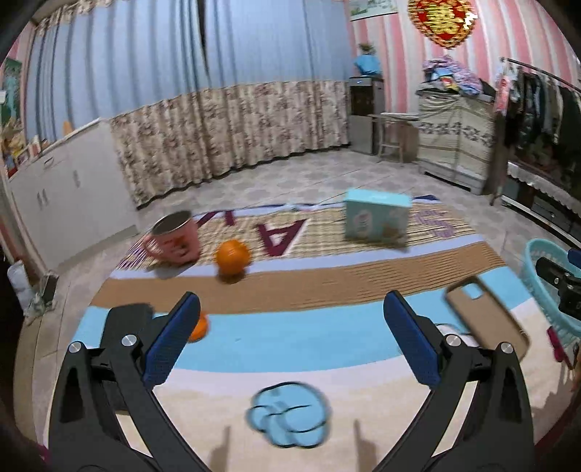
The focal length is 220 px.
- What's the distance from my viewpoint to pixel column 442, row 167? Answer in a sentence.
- Relative to the camera, pixel column 442, row 167 sits at a depth of 1.73 m.
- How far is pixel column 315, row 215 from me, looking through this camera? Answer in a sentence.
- The distance from the camera to pixel column 315, row 215 is 0.44 m.
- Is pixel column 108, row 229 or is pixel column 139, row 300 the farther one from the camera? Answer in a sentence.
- Of pixel column 108, row 229 and pixel column 139, row 300, the camera is farther from pixel column 108, row 229.
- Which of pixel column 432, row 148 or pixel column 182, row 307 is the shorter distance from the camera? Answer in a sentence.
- Between pixel column 432, row 148 and pixel column 182, row 307, the lens is nearest to pixel column 182, row 307.
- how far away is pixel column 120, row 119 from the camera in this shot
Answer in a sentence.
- In this image, the depth of pixel column 120, row 119 is roughly 1.40 m.
